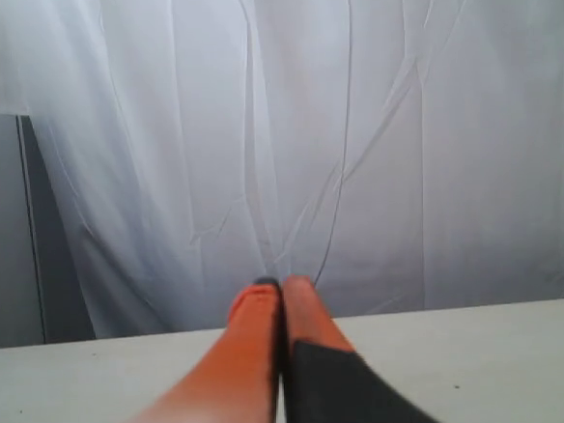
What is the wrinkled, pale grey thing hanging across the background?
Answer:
It is a hanging sheet or curtain.
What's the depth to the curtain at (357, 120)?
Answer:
31.2 inches or so.
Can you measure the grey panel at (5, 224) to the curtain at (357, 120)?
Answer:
About 27.1 inches, straight-line.
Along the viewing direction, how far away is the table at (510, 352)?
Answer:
Its depth is about 24.7 inches.
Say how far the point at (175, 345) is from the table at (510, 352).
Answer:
Just about 17.4 inches.
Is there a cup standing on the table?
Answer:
No, there is no cup on the table.
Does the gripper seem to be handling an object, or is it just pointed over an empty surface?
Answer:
It is just pointed over an empty surface, with no handling task visible.
